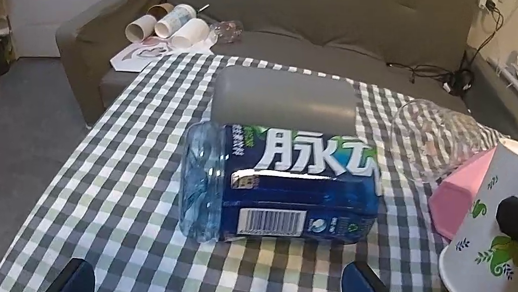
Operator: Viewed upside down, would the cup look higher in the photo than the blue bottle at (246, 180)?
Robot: No
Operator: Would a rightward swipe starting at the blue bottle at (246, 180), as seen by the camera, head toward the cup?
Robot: No
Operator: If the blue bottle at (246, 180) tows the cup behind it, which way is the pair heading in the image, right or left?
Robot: Right
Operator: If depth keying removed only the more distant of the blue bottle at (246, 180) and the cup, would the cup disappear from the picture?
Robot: Yes
